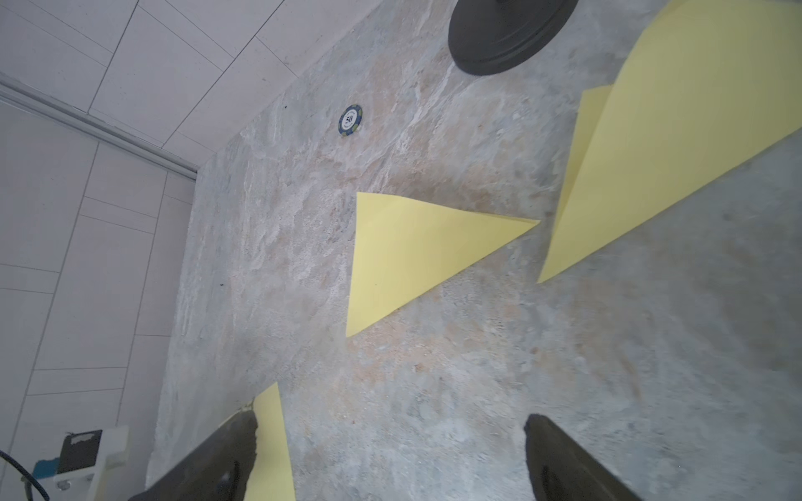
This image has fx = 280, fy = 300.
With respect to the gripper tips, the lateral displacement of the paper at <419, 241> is 2.4 cm right.
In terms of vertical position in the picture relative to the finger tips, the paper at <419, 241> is further up.
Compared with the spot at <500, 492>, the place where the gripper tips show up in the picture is higher.
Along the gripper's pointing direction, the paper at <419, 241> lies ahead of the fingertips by 16.6 cm.
